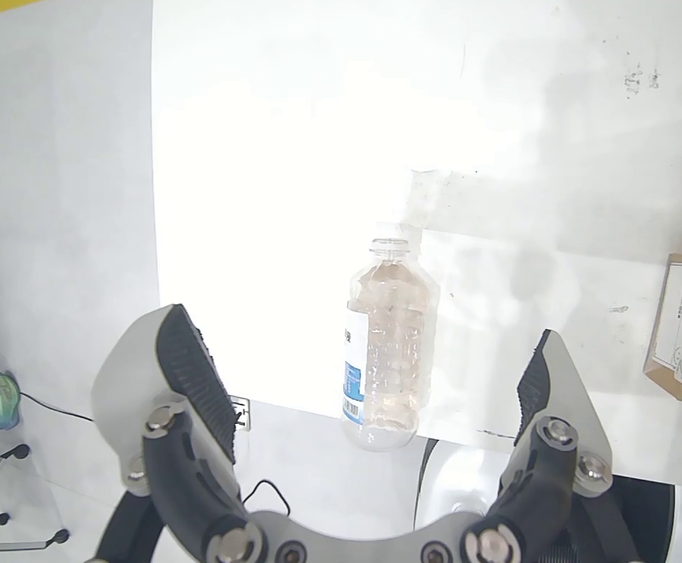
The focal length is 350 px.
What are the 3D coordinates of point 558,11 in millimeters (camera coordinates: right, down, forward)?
(155, -194, 239)

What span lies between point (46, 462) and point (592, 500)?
2.072 m

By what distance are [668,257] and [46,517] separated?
7.838 feet

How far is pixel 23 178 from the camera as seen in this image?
122.5cm

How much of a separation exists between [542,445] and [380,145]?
0.262 meters

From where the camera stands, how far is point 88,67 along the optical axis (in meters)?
1.088

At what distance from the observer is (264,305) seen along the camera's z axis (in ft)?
1.116

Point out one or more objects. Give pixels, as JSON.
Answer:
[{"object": "cap", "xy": [390, 232]}]

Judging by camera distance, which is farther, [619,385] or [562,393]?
[619,385]

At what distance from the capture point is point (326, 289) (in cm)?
31.9

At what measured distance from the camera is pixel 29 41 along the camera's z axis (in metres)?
1.139

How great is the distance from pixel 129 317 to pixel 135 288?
0.353 feet

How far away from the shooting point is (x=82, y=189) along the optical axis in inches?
45.73

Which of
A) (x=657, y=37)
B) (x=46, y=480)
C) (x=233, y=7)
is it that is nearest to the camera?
(x=657, y=37)

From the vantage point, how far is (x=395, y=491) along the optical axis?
0.997 metres

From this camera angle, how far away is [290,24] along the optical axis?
0.298m

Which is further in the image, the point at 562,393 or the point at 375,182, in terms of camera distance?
the point at 375,182

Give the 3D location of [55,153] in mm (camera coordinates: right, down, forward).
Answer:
(-928, -415, 1172)
